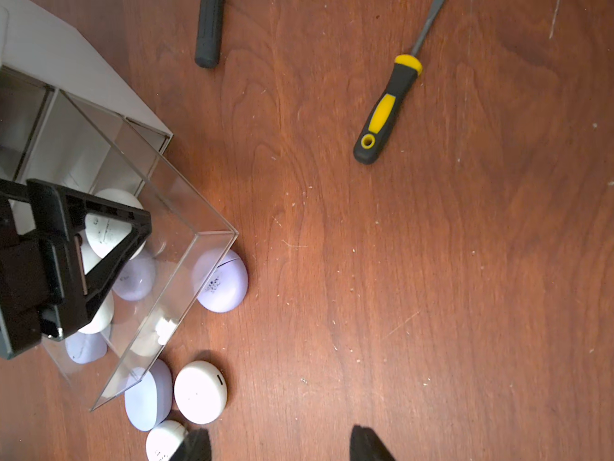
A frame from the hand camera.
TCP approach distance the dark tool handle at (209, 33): 228 millimeters.
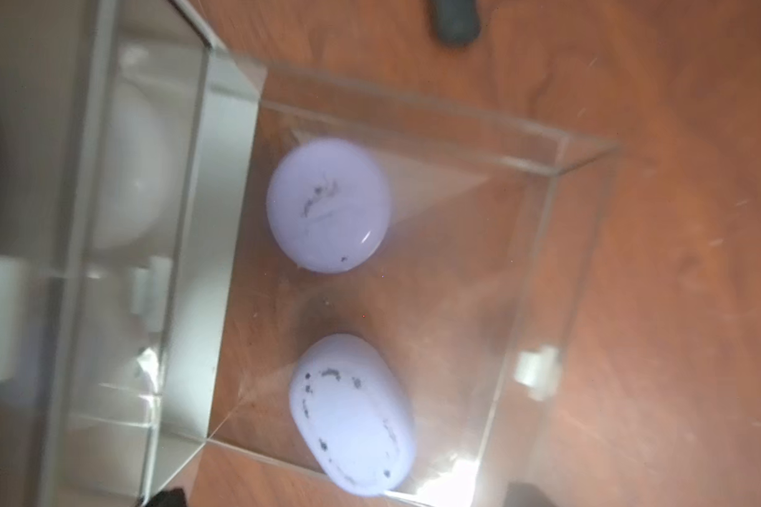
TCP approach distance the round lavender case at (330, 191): 90 millimeters.
